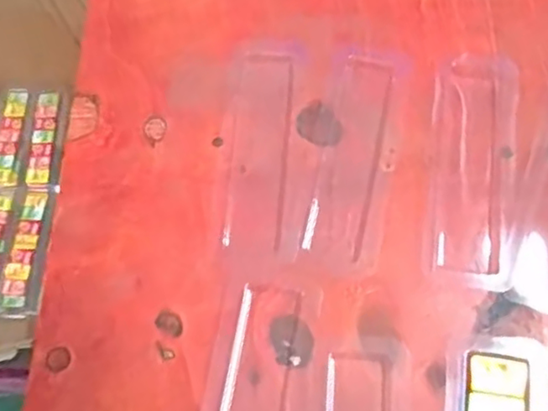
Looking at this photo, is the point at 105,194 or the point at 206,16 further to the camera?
the point at 206,16

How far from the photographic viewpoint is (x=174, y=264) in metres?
0.32

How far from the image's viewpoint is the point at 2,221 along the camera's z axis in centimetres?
70.0

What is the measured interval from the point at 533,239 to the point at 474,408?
0.307 ft

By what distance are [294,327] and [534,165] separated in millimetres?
160

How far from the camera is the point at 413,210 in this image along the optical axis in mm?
319

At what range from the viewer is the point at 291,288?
0.999ft

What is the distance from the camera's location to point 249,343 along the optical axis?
29.7cm

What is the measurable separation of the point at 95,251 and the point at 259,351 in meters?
0.10

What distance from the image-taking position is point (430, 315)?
29.7cm

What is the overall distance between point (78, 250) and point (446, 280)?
0.633 ft

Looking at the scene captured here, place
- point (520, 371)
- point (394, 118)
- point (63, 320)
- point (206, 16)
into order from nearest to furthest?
point (520, 371) < point (63, 320) < point (394, 118) < point (206, 16)

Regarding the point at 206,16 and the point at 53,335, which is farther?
the point at 206,16

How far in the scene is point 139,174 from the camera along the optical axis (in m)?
0.34

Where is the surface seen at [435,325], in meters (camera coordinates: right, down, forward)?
(0.080, 0.060, 0.294)

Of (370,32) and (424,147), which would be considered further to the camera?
(370,32)

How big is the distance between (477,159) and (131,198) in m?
0.19

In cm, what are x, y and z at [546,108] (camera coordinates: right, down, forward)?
(15.7, -5.6, 33.8)

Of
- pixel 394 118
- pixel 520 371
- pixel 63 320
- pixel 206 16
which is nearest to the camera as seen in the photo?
pixel 520 371

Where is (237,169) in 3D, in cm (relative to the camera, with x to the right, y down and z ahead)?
(-2.0, -2.0, 33.6)

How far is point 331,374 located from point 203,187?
0.12 meters

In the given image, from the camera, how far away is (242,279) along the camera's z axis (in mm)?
309

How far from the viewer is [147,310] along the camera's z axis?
0.31 metres
